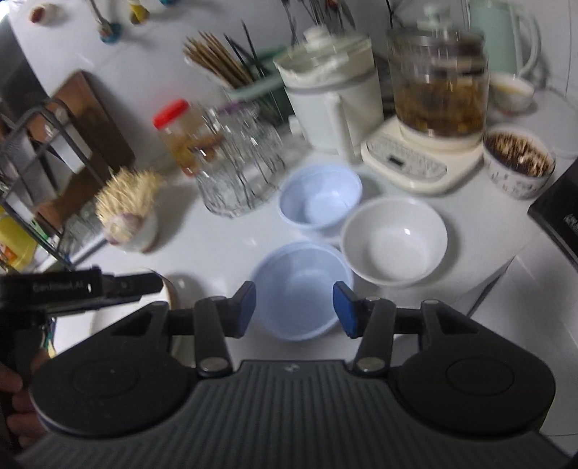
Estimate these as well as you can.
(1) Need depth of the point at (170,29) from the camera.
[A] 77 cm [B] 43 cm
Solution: [B] 43 cm
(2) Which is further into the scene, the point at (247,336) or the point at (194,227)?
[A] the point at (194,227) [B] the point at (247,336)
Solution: [A] the point at (194,227)
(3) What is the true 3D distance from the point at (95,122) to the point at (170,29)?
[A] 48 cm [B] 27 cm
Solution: [B] 27 cm
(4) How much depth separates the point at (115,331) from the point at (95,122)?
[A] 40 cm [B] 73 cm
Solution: [A] 40 cm
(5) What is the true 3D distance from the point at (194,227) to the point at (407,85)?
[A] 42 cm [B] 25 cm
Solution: [A] 42 cm
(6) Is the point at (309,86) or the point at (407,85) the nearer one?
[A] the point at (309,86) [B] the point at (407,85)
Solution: [B] the point at (407,85)
